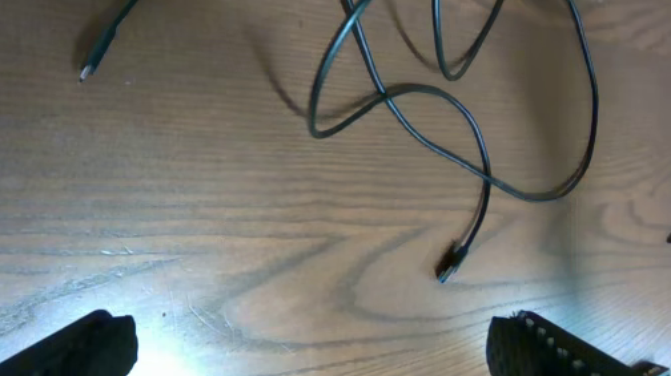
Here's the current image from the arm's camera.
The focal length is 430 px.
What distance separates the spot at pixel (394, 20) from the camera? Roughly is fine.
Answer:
33 centimeters
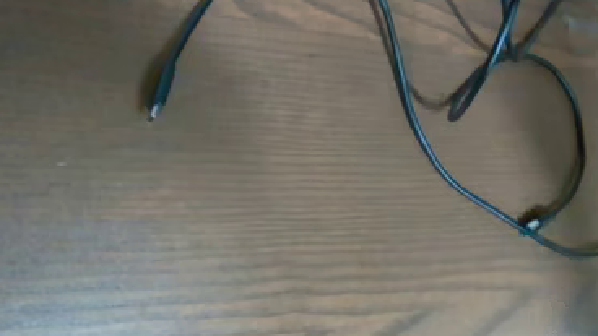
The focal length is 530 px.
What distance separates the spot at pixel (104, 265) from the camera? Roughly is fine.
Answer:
25 centimeters
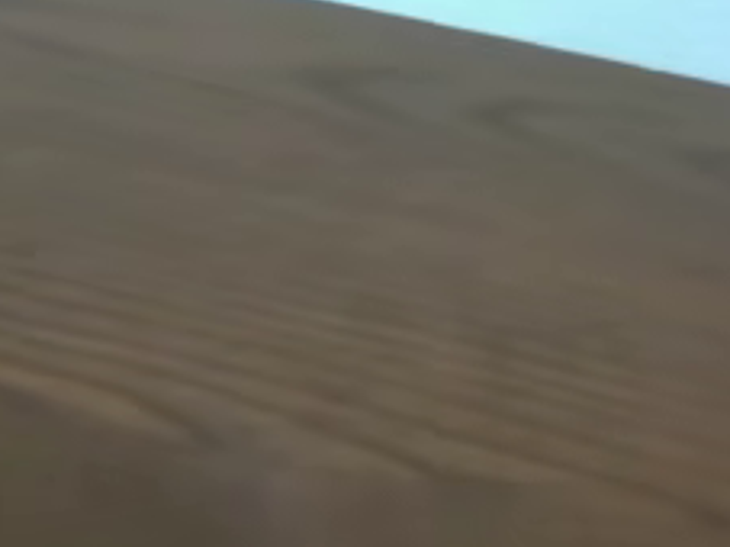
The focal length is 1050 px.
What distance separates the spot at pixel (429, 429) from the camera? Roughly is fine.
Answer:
34 centimeters
